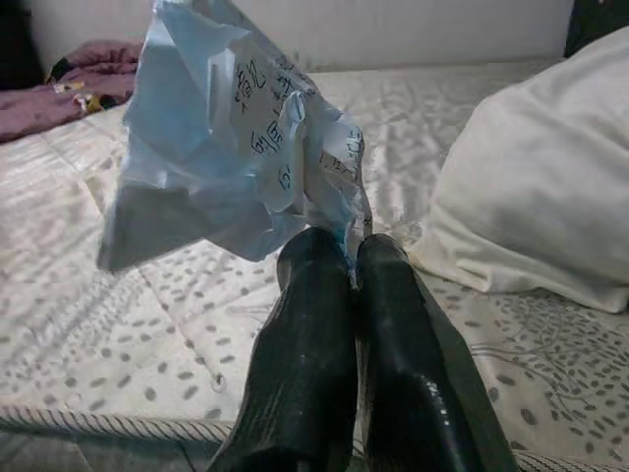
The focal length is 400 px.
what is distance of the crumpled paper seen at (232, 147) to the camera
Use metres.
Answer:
Around 0.089 metres
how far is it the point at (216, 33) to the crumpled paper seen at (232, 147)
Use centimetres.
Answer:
Around 2.8 centimetres
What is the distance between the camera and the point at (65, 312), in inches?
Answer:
Around 11.6 inches
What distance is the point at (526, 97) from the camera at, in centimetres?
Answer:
Around 27.9 centimetres
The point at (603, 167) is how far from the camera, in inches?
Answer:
Around 8.9 inches
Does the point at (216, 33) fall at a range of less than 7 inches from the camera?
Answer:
Yes
